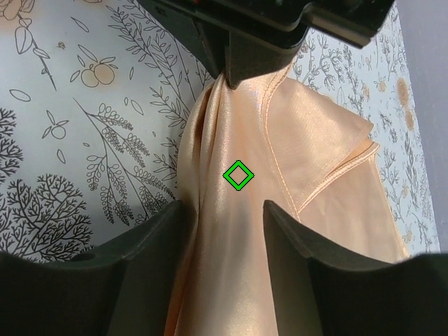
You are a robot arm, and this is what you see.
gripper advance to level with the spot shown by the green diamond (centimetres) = 1.7
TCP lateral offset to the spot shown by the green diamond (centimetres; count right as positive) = 0.9
